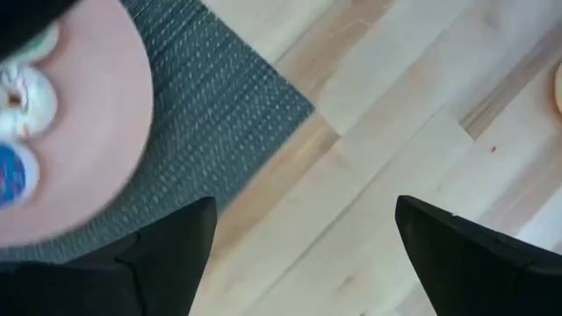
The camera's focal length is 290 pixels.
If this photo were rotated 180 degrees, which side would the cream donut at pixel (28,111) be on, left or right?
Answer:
right
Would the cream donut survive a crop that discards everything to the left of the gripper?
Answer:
no
